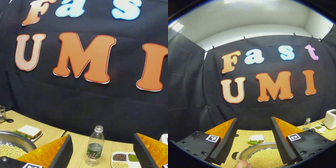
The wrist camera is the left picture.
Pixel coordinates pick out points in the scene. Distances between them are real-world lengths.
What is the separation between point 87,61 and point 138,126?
56.1 cm

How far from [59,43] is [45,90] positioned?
1.186 ft

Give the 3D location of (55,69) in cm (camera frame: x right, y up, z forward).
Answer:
(-18.6, 10.3, 80.2)

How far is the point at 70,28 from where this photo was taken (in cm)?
74.4

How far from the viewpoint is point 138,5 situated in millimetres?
578

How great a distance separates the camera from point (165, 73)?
0.63 metres

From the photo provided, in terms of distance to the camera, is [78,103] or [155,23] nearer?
[155,23]

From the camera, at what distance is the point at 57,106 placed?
2.739ft

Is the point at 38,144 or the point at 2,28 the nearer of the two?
the point at 38,144

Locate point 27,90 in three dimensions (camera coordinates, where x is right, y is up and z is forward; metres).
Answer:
(-0.422, -0.056, 0.890)

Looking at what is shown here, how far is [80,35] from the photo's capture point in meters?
0.72

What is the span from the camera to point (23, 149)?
0.45 meters

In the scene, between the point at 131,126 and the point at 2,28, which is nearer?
the point at 131,126

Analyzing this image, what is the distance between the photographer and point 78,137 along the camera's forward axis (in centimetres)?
73.1

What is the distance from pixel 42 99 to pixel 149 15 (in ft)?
3.01

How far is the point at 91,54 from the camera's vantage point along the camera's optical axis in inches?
28.13

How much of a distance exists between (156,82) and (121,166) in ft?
1.81

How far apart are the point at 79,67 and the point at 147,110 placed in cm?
50.8

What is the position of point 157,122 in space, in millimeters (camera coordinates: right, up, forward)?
(458, -287, 682)

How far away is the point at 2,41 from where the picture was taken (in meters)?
0.94

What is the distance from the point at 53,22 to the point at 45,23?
0.07 metres
